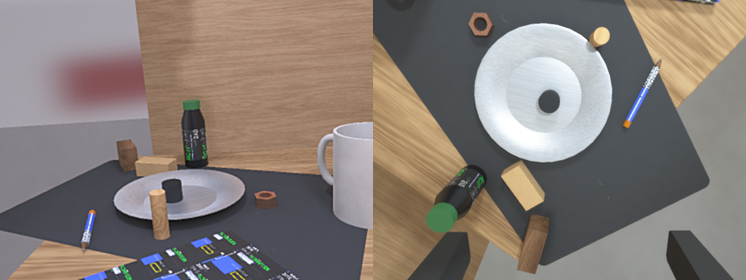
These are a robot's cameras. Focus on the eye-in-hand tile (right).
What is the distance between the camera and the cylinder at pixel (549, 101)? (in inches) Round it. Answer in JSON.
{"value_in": 14}
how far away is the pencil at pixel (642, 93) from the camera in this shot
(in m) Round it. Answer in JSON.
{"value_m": 0.37}
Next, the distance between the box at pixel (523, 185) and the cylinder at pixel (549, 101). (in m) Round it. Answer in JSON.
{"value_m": 0.12}
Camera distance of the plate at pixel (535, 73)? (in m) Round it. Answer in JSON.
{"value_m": 0.37}
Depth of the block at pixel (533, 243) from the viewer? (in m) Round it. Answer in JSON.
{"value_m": 0.40}
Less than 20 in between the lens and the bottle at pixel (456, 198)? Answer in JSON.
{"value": true}
